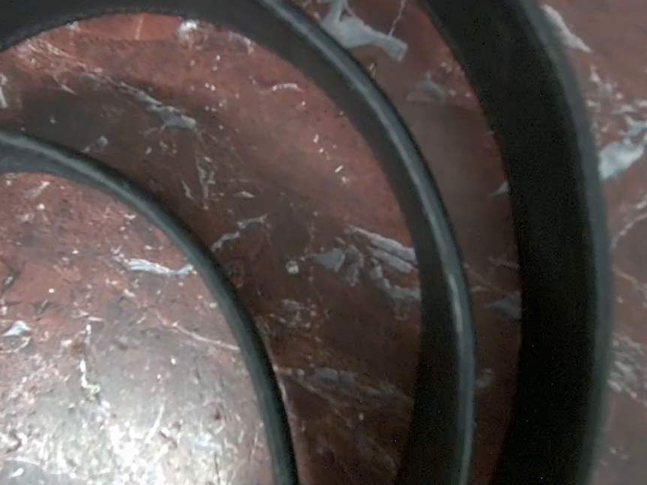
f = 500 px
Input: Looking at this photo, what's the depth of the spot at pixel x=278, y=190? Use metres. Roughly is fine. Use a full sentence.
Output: The range from the camera to the spot at pixel x=278, y=190 is 0.12 m.
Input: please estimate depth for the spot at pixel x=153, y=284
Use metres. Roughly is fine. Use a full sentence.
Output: Along the camera's viewing axis, the spot at pixel x=153, y=284 is 0.12 m out.
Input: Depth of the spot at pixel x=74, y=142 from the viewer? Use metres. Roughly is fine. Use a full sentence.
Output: The spot at pixel x=74, y=142 is at a depth of 0.13 m.
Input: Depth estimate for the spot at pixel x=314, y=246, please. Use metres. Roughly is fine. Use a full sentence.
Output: Measured from the camera, the spot at pixel x=314, y=246 is 0.12 m away.
